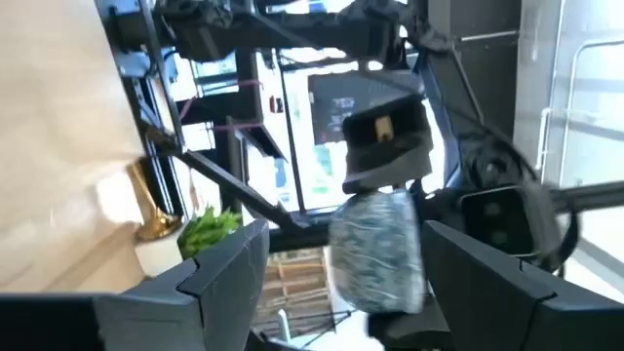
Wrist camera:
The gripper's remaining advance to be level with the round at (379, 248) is 2.6cm.
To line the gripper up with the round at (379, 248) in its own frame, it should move 1.9cm to the right and 2.3cm down.
